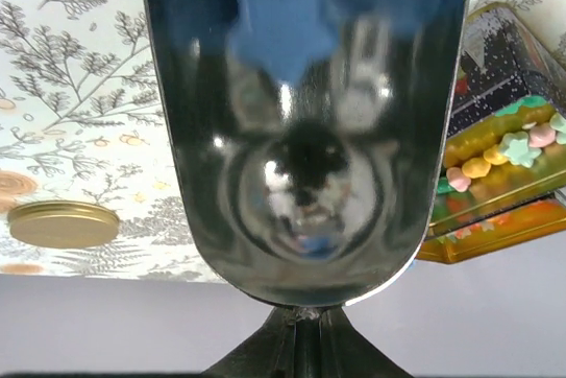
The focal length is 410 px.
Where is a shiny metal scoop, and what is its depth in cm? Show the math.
Position in the image: (309, 173)
Edges: (173, 147), (441, 147)
Apparent span = 441 - 173 = 268 px
Physical span ≈ 6.3 cm
Distance = focal length · physical span / apparent span = 410 · 6.3 / 268 = 9.6 cm
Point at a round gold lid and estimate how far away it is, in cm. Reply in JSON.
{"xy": [47, 223], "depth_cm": 33.4}
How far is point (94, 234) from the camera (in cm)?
37.2
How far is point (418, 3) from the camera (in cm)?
8.1
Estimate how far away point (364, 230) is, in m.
0.105
